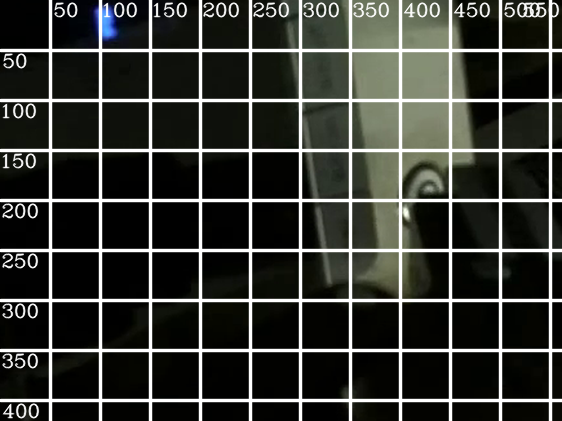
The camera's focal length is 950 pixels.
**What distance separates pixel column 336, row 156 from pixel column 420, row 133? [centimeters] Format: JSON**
{"result_cm": 2.3}

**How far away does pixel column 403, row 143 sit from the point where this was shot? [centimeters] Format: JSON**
{"result_cm": 18.2}

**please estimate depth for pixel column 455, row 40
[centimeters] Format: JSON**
{"result_cm": 18.8}

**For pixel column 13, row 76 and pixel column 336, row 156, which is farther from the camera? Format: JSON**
{"result": "pixel column 336, row 156"}

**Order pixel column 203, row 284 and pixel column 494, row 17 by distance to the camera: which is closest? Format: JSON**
{"result": "pixel column 203, row 284"}

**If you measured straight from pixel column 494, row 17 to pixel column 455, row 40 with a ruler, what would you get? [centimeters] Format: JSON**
{"result_cm": 6.3}

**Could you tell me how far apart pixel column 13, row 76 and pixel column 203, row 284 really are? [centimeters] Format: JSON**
{"result_cm": 4.7}

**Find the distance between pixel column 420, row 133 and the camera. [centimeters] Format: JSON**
{"result_cm": 18.5}

